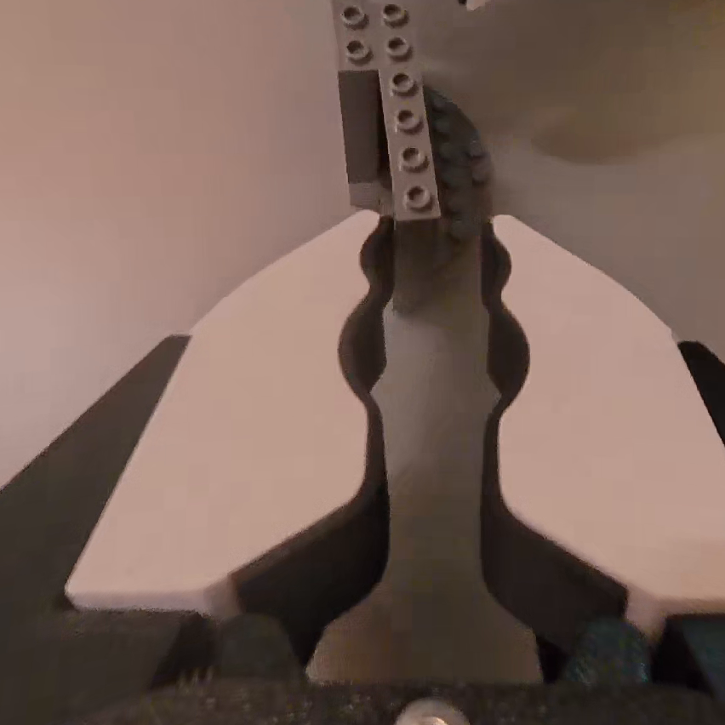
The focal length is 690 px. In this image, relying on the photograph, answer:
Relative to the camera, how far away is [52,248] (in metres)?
0.185

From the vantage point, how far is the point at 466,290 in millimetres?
181

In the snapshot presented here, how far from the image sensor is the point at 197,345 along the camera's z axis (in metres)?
0.095

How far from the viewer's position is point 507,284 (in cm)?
10.2

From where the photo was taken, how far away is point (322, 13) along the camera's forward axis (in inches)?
7.81

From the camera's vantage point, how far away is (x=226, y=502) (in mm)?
75

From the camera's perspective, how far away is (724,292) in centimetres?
17.9
